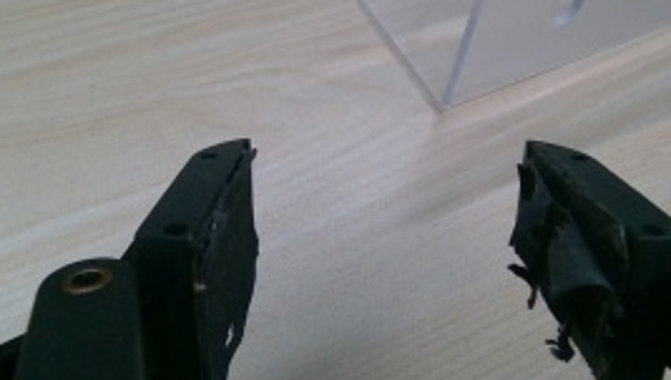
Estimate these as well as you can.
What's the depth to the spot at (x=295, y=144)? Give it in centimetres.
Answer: about 17.6 centimetres
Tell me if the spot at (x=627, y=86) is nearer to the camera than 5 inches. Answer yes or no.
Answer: no
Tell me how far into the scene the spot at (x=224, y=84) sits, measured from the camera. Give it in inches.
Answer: about 7.4 inches
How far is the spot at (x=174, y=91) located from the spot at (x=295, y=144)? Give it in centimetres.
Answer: about 4.6 centimetres
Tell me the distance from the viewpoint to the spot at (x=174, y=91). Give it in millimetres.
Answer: about 184 millimetres
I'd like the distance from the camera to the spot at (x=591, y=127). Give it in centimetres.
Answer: about 18.4 centimetres
